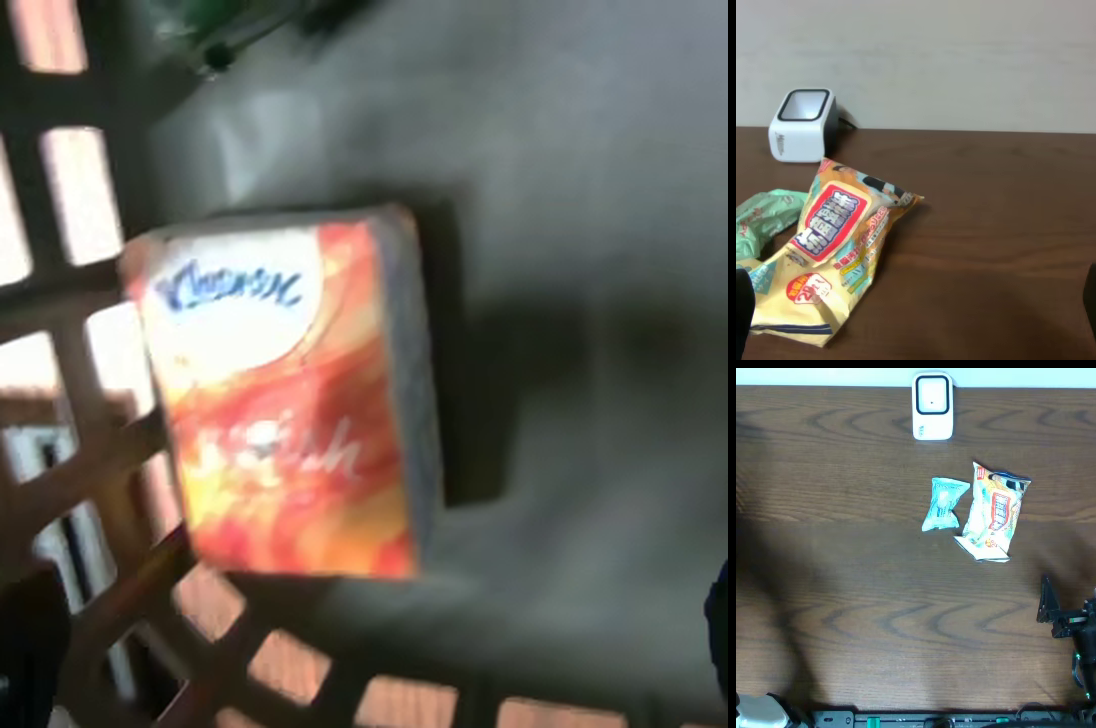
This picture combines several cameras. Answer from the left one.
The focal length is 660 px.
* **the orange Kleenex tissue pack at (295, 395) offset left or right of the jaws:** 0.015 metres to the left
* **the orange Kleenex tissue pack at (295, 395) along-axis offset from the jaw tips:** 0.037 metres
